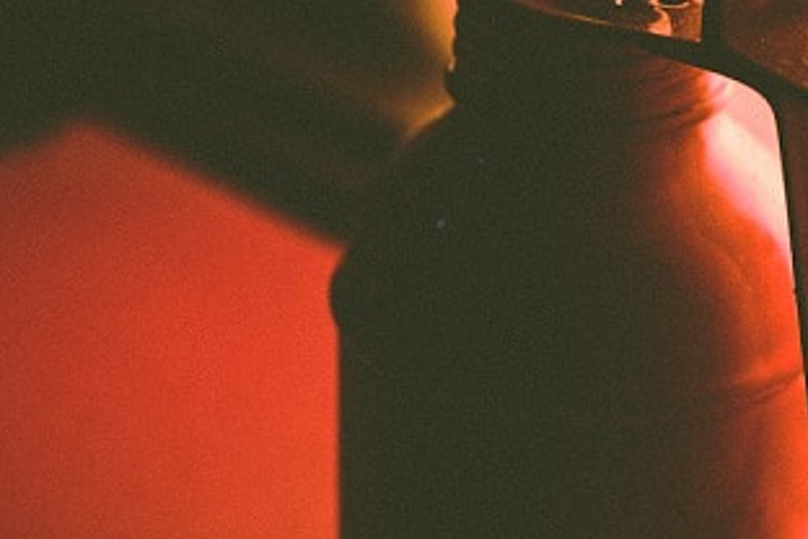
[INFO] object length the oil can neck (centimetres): 4.1
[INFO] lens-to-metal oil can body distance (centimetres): 46.5
